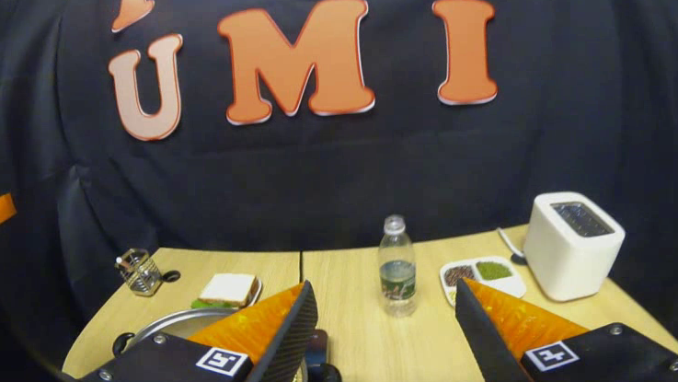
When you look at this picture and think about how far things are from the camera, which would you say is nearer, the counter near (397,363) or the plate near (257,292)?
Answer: counter
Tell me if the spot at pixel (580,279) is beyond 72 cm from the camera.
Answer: no
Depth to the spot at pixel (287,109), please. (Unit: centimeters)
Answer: 60.6
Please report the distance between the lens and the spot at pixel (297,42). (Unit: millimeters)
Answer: 535
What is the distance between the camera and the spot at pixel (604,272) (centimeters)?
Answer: 32.3
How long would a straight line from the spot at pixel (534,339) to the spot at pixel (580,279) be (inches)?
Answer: 16.8
